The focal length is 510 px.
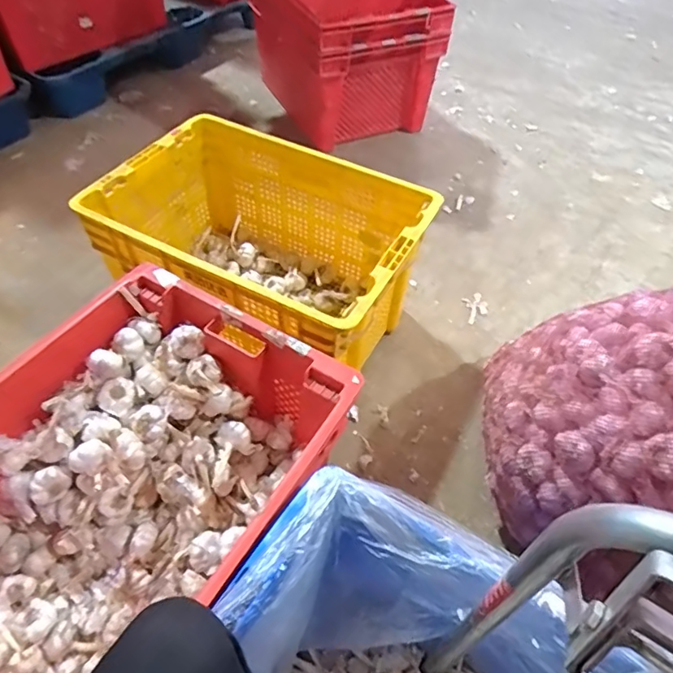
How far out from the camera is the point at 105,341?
816mm

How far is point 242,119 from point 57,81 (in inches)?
22.30

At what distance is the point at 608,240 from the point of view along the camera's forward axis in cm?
146.8

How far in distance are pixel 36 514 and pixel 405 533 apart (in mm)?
549

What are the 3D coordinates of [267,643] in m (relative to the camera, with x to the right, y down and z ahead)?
(-0.078, 0.347, 0.582)

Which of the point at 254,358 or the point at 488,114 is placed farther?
the point at 488,114

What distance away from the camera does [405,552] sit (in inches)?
23.02

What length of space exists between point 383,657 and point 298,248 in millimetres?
898

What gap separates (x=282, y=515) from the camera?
60.1 centimetres

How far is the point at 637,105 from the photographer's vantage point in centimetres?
211.1

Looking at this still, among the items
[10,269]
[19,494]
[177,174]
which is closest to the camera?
[19,494]

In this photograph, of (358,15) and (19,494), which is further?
(358,15)

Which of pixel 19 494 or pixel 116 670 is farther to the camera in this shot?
pixel 19 494

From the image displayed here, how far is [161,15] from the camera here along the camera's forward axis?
201.7 centimetres

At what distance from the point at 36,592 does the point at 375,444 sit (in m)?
0.597

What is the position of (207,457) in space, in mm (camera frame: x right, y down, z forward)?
(-195, 183, 781)

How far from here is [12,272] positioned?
4.112ft

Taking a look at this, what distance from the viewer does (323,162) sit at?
1084 millimetres

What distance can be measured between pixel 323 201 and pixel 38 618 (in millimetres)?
916

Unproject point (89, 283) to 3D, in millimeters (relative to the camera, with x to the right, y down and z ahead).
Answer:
(-605, -131, 1263)

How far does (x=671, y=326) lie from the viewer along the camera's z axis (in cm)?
66.1

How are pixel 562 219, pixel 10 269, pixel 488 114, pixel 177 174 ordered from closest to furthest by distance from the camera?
pixel 177 174 → pixel 10 269 → pixel 562 219 → pixel 488 114

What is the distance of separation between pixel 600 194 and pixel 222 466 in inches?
57.25
